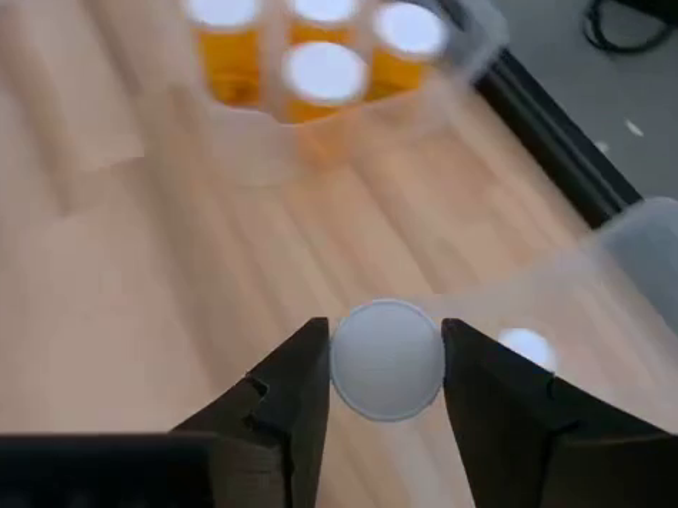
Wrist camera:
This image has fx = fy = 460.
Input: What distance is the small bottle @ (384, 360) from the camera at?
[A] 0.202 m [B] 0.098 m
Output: [B] 0.098 m
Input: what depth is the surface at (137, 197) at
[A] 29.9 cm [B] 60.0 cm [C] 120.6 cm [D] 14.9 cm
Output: [A] 29.9 cm
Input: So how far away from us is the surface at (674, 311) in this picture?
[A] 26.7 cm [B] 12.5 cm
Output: [A] 26.7 cm
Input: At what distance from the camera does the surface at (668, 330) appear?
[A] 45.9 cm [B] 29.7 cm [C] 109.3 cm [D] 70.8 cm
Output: [B] 29.7 cm
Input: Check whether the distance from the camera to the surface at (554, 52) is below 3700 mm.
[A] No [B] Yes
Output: [B] Yes
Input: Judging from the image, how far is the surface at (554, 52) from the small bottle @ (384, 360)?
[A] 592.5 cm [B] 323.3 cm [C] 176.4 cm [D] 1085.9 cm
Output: [C] 176.4 cm
